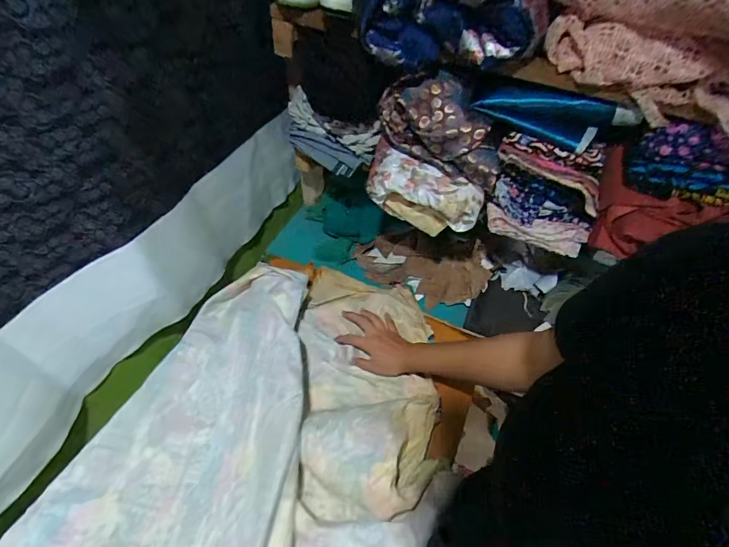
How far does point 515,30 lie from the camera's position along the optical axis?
506mm

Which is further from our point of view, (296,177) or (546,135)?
(296,177)

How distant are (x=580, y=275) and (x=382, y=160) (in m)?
0.549

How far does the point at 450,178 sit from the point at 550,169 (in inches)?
6.26

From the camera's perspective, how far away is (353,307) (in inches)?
28.16

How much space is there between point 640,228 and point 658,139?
0.420 ft

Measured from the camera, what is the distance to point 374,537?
446mm

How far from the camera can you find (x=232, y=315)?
682 mm

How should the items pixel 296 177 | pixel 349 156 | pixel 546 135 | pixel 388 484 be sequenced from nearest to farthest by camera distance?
pixel 388 484 < pixel 546 135 < pixel 349 156 < pixel 296 177

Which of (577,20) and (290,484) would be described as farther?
(577,20)

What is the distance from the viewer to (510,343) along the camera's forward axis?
0.470 meters

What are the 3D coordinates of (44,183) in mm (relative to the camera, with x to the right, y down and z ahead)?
(-417, -117, 499)

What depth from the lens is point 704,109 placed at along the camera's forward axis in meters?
0.523

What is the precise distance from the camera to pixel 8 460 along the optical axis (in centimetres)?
59.9

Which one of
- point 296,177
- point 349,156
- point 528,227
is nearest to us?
point 528,227

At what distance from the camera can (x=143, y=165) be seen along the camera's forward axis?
0.603 m

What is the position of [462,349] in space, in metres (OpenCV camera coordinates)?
(0.135, 0.105, 0.526)

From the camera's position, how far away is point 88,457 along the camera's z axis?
548 mm

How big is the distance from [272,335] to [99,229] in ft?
1.025

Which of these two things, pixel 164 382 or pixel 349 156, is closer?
pixel 164 382

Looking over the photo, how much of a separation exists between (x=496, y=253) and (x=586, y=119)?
399 mm

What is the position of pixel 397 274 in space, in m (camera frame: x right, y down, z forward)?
(0.080, 0.002, 0.925)

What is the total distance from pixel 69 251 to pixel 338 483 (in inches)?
20.11
